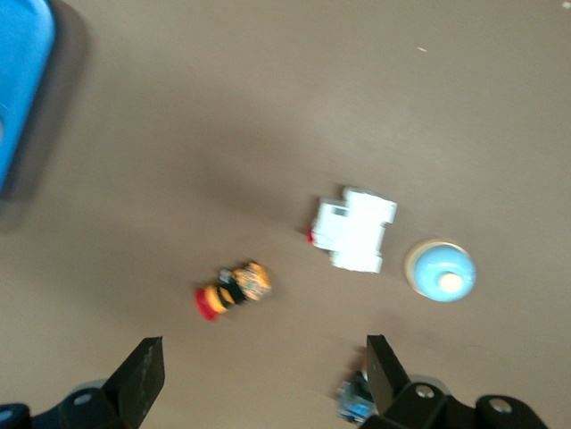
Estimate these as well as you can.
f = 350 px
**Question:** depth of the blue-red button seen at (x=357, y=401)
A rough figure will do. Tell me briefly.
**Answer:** The blue-red button seen at (x=357, y=401) is at a depth of 15 in.

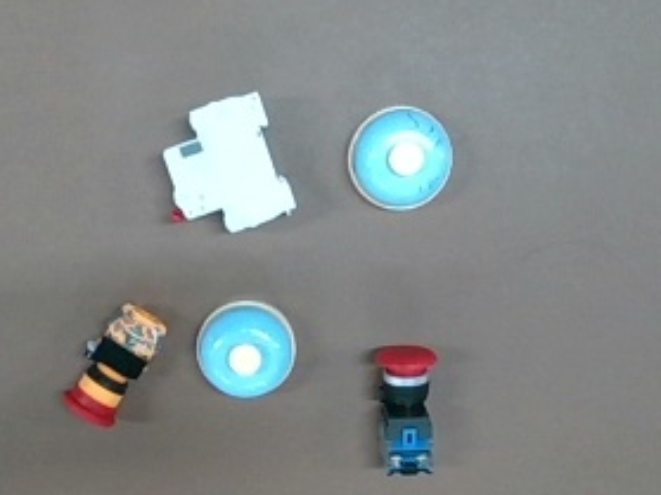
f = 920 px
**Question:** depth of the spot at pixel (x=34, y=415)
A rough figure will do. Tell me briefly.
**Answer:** The spot at pixel (x=34, y=415) is at a depth of 23 in.

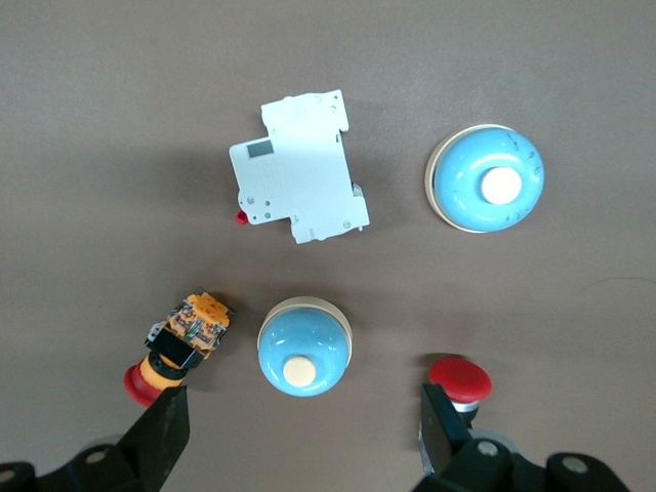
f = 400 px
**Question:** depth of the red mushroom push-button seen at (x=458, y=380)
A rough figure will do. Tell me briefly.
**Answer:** The red mushroom push-button seen at (x=458, y=380) is at a depth of 10 in.

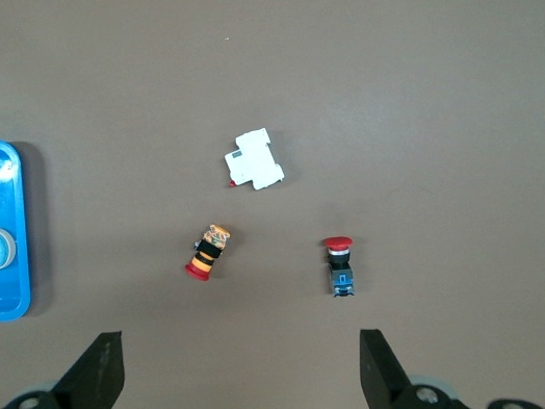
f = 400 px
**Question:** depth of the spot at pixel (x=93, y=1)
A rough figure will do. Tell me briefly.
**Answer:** The spot at pixel (x=93, y=1) is at a depth of 22 in.

